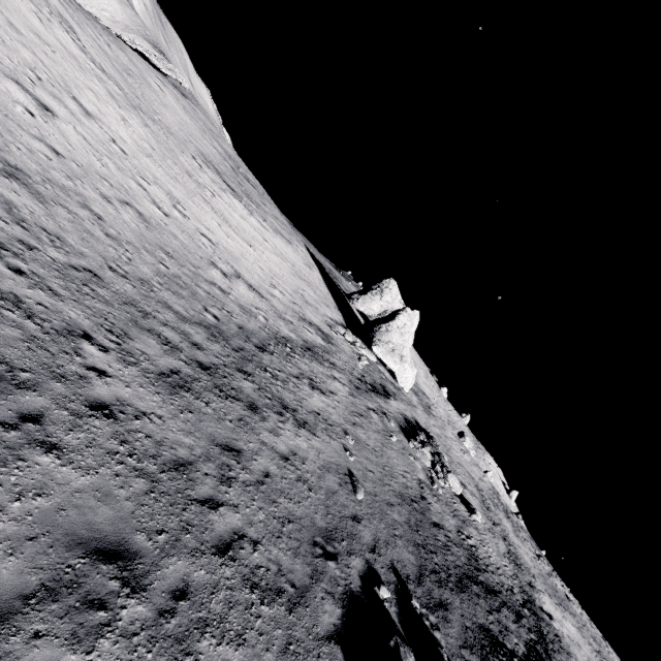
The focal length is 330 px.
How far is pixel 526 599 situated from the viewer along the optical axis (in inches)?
674

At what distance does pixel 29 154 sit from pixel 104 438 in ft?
36.1

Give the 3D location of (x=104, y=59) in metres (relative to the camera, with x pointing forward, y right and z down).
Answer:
(21.17, -14.46, -17.37)

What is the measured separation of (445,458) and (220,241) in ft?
68.7

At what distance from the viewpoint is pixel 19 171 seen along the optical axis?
34.4ft

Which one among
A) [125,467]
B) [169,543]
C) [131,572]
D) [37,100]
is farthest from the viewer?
[37,100]

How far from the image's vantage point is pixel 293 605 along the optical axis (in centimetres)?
744

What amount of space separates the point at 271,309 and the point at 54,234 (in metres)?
11.0

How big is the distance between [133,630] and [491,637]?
13.2m

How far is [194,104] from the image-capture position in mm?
38406

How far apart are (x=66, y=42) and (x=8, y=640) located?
86.1ft

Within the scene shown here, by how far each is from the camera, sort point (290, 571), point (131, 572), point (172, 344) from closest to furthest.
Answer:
point (131, 572) → point (290, 571) → point (172, 344)

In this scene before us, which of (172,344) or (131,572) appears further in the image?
(172,344)

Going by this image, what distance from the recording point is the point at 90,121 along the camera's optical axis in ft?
52.5

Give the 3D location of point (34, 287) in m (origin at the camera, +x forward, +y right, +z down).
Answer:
(8.20, -7.34, -1.06)

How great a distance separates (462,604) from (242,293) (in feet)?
55.0

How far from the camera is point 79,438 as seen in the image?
648 cm

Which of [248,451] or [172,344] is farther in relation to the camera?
[172,344]

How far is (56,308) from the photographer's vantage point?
27.2ft

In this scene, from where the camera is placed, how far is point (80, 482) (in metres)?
5.94

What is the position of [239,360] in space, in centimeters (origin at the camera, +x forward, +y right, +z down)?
(1342, -371, 124)

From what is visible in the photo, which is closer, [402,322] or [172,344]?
[172,344]

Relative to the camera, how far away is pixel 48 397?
655 cm
